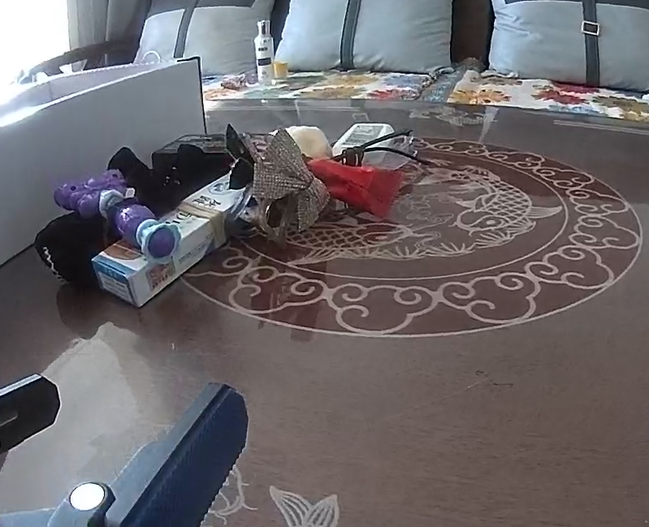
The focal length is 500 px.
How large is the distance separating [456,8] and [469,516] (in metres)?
1.514

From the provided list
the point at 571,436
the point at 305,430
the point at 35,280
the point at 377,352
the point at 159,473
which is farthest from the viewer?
the point at 35,280

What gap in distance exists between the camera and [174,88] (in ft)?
1.630

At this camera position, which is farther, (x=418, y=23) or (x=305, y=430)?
(x=418, y=23)

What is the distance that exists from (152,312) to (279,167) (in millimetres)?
115

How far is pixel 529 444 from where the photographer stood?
0.168 m

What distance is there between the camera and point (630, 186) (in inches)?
14.53

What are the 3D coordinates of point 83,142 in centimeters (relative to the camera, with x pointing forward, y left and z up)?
(40.5, 22.3, 10.2)

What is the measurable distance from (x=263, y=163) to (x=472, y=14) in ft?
4.380

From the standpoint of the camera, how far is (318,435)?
18.9 cm

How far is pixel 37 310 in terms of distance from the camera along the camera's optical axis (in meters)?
0.289

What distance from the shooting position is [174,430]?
97mm

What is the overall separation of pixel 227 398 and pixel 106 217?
0.237 metres

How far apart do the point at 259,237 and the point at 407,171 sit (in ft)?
0.524

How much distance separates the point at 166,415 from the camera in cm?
20.5

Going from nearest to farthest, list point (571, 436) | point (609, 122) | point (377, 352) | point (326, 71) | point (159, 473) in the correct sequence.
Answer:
point (159, 473)
point (571, 436)
point (377, 352)
point (609, 122)
point (326, 71)

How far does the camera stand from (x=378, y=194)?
35.5 centimetres

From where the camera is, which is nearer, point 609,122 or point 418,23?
point 609,122

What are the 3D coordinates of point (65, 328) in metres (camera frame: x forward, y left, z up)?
(0.270, 0.158, -0.038)

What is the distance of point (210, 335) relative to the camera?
252 mm

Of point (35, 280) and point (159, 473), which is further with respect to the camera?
point (35, 280)

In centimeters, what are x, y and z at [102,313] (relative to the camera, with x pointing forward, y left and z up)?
(27.9, 13.5, -3.0)

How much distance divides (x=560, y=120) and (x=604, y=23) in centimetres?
82.2
